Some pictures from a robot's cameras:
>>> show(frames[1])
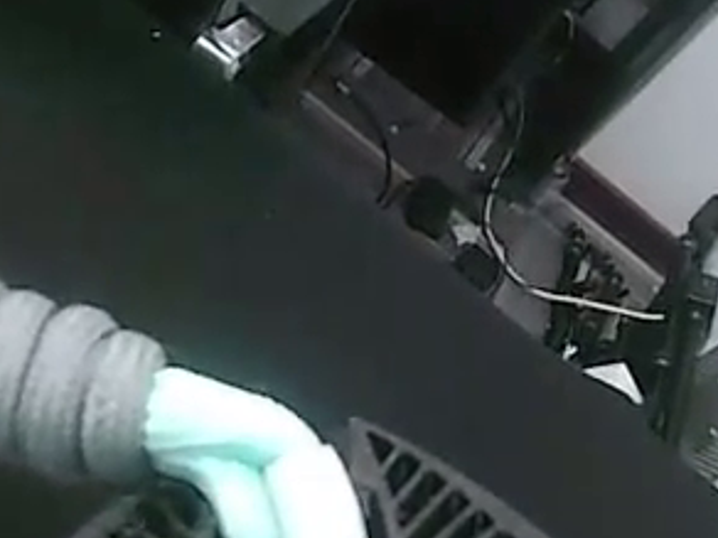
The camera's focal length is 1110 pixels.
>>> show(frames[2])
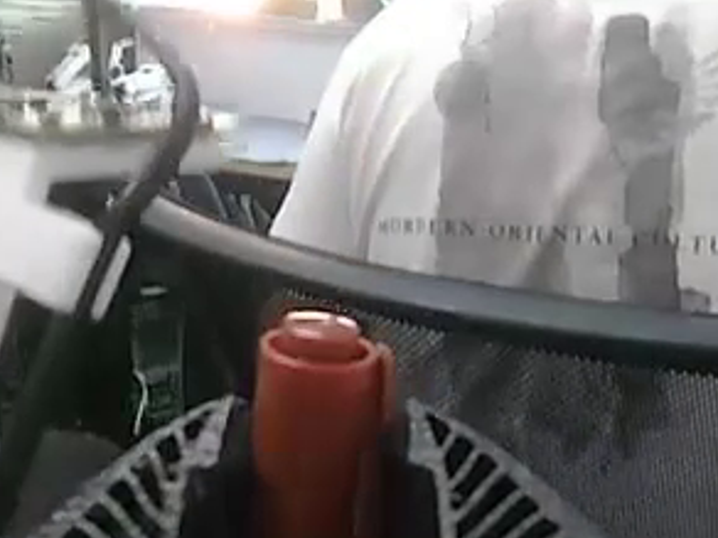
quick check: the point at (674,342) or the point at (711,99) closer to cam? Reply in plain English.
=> The point at (674,342) sits closer.
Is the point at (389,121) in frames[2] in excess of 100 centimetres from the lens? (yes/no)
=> no
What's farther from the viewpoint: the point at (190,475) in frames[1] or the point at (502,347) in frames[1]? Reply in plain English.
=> the point at (502,347) in frames[1]
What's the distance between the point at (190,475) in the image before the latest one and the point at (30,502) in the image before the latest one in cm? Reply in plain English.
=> About 26.2 centimetres, straight-line.
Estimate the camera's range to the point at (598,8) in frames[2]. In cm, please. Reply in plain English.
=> I'd say 77.7 centimetres.
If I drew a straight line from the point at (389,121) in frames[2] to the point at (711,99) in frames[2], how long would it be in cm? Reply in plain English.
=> About 23.3 centimetres apart.
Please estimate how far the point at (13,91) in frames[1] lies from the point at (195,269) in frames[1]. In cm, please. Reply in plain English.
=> About 10.4 centimetres.
